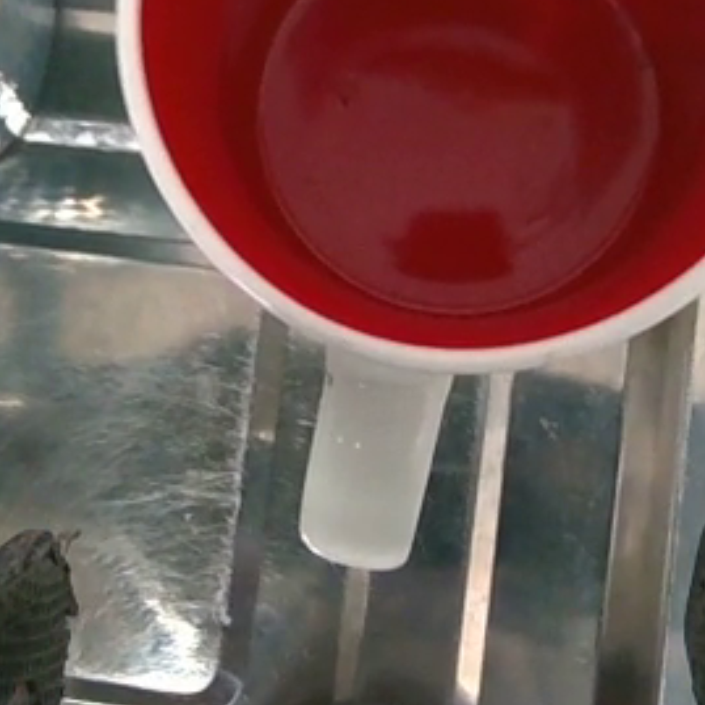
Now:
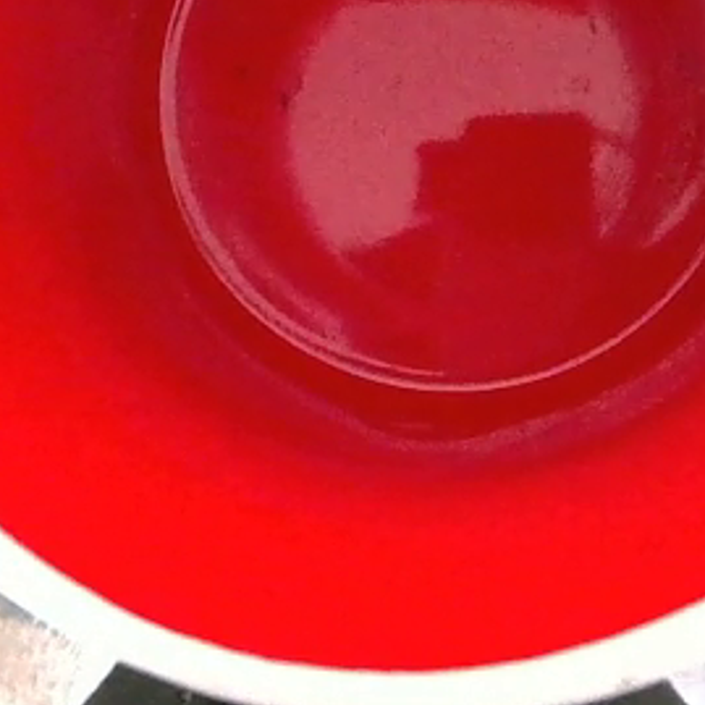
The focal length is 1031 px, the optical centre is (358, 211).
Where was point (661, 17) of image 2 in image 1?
[615, 79]
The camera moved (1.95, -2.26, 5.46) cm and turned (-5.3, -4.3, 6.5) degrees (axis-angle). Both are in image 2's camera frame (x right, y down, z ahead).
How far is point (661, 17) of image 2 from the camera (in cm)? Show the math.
Match in image 1: (615, 79)
Lens distortion: small
Without the rotation = (615, 79) rotated by (5.3, 4.3, -6.5) degrees = (681, -57)
Shift in y = -57 - 17 = -74 px
Pixels from centre = -57 - 211 = -268 px
Depth = (focal length * move down - pixels from centre * move ahead) / shift = (1031 * (-2.26) - (-268) * 5.46) / (-74) = (-2330.06 - (-1463.28)) / (-74) = -866.78 / (-74) = 11.7 cm
